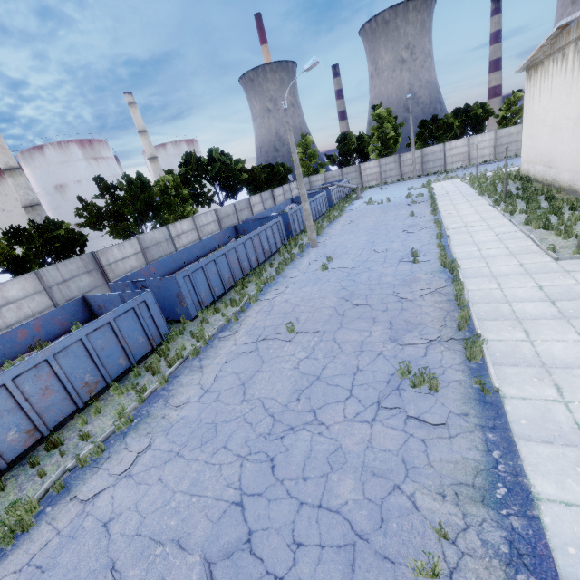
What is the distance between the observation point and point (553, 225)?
1284 centimetres

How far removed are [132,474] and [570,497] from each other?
7.80m

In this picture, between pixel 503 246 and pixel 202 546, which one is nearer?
pixel 202 546

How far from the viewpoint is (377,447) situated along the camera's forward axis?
5531 millimetres

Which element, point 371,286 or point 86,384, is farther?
point 371,286

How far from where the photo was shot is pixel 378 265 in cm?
1421

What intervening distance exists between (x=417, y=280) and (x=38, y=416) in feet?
42.5

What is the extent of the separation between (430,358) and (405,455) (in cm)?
289

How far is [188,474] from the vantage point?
19.6 feet

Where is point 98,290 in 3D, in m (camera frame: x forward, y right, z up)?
(16.28, -10.76, -0.03)

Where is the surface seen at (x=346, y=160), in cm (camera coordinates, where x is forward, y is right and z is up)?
(4753, 928, 2117)

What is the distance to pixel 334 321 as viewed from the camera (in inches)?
404

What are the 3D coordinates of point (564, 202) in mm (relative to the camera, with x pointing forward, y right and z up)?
(15211, 14379, 4587)

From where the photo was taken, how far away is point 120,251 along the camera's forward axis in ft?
57.0

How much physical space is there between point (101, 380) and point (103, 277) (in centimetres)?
932

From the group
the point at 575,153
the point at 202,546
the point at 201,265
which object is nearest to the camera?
the point at 202,546

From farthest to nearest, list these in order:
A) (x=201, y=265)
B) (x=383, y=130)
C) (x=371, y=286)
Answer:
(x=383, y=130), (x=201, y=265), (x=371, y=286)

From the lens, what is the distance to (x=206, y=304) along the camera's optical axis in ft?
45.8

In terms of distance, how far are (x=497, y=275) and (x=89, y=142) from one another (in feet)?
187

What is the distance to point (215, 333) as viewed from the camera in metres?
11.6

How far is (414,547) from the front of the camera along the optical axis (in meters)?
4.03

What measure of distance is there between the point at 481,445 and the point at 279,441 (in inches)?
149

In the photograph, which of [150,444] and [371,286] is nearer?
[150,444]
